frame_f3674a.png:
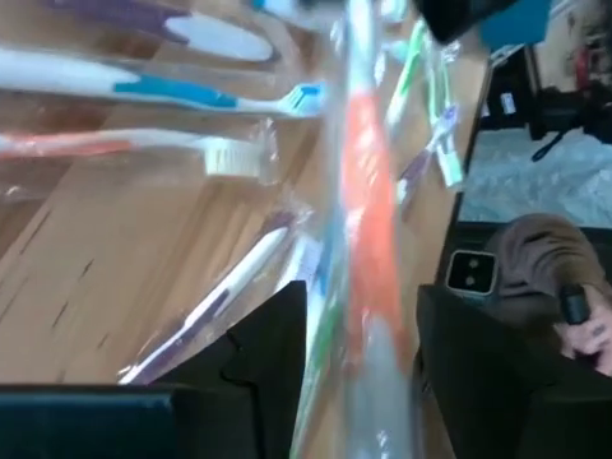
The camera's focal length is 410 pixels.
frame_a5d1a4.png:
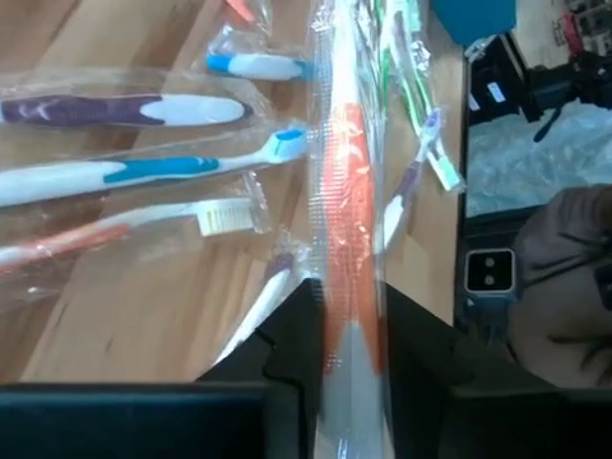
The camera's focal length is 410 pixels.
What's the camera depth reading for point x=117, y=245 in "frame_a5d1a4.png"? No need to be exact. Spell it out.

One hundred sixty-two millimetres.

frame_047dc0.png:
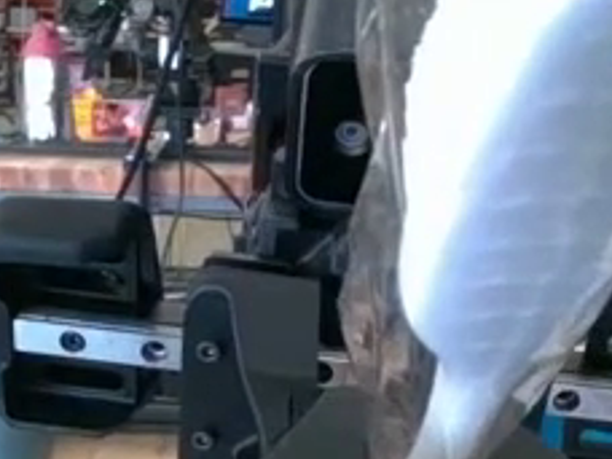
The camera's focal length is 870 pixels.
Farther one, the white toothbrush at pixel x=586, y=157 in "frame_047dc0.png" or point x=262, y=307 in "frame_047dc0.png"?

Point x=262, y=307 in "frame_047dc0.png".

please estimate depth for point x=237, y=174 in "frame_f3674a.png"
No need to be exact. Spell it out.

One hundred ninety-three millimetres.

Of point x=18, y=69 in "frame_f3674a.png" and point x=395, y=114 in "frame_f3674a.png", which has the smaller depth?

Point x=18, y=69 in "frame_f3674a.png".

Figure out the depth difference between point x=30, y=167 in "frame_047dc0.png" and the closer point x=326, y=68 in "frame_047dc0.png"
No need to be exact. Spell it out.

One thousand four hundred eighty-six millimetres.

